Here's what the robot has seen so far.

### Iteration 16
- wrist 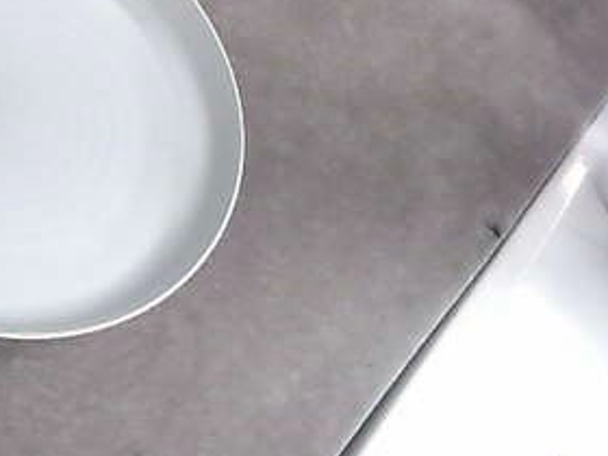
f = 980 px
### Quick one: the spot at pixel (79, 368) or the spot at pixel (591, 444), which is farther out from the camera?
The spot at pixel (591, 444).

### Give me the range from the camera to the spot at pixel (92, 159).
37.6 centimetres.

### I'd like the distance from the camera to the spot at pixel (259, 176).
41.8 centimetres.


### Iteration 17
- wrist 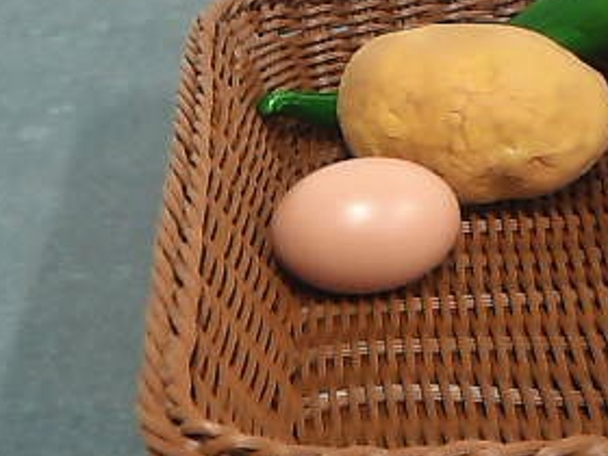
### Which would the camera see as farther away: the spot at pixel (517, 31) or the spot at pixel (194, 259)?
The spot at pixel (517, 31).

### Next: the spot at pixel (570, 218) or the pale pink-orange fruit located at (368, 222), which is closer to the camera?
The pale pink-orange fruit located at (368, 222).

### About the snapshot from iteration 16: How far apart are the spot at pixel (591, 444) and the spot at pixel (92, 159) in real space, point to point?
25.5 centimetres.


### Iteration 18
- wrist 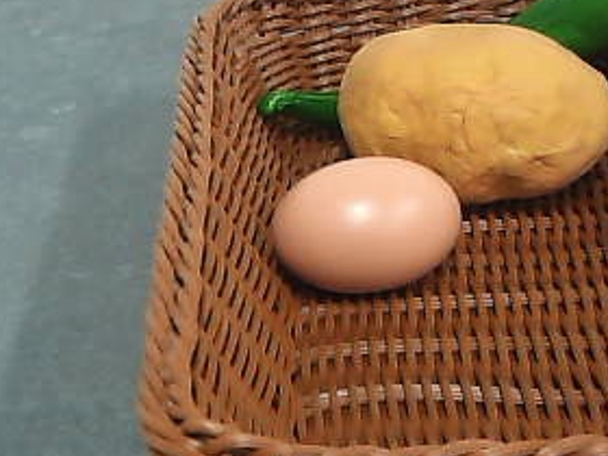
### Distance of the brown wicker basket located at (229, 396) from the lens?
24.7 centimetres.

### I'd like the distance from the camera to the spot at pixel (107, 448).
28.9 centimetres.

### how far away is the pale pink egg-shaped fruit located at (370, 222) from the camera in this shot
30.6 centimetres.

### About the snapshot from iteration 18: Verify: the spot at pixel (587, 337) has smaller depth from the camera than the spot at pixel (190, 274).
No.

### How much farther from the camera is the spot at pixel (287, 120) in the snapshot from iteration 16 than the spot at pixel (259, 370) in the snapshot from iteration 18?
16.2 centimetres.

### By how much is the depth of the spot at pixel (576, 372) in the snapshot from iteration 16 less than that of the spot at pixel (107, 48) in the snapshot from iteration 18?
9.9 centimetres.

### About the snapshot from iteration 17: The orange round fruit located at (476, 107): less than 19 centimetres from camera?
No.

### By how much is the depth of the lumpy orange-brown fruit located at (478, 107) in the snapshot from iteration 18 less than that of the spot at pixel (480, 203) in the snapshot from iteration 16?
14.5 centimetres.

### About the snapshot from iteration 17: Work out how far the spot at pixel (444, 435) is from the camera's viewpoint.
27.6 centimetres.

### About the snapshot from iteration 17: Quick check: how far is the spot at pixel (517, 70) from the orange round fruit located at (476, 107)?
1.9 centimetres.

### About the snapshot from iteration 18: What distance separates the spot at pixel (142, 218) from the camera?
40.2 centimetres.

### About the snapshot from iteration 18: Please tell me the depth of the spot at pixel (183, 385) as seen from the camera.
21.7 centimetres.

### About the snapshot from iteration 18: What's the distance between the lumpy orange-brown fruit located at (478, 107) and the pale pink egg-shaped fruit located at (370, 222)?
5.8 centimetres.

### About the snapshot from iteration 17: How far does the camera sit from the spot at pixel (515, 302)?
32.4 centimetres.

